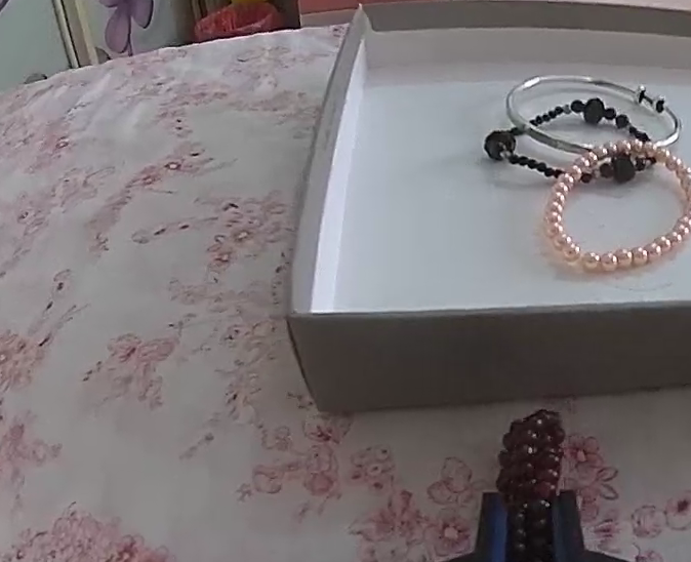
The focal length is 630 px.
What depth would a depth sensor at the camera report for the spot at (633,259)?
0.176 m
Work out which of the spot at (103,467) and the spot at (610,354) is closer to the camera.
The spot at (610,354)
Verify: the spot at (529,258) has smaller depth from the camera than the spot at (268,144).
Yes
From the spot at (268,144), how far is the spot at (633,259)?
0.156 m
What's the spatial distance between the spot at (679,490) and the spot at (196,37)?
2.009 m
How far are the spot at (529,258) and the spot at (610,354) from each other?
0.058 m
